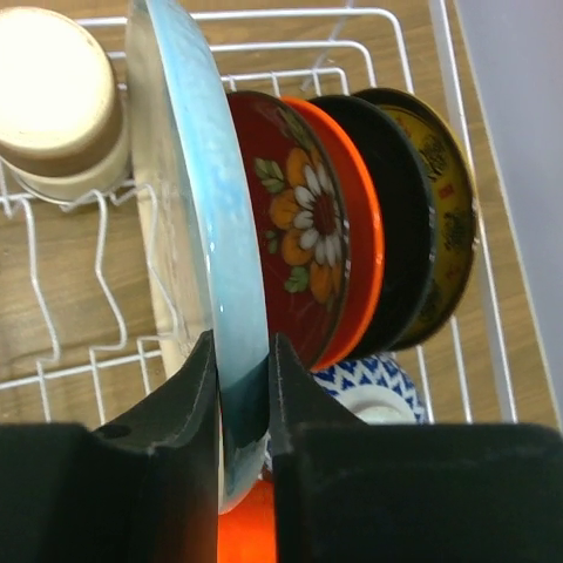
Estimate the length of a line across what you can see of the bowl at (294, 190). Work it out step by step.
Real size: about 11.5 cm
Edge pixels: (277, 99), (322, 355)
Apparent size = sqrt((322 - 277)^2 + (355 - 99)^2) = 260 px
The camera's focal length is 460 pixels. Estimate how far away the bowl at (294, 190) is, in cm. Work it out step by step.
Distance from the camera = focal length * real size / apparent size = 460 * 11.5 / 260 = 20.3 cm
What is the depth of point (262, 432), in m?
0.12
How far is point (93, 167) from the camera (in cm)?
23.9
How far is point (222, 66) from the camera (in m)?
0.33
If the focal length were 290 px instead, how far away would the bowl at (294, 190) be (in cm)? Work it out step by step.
Distance from the camera = focal length * real size / apparent size = 290 * 11.5 / 260 = 12.8 cm
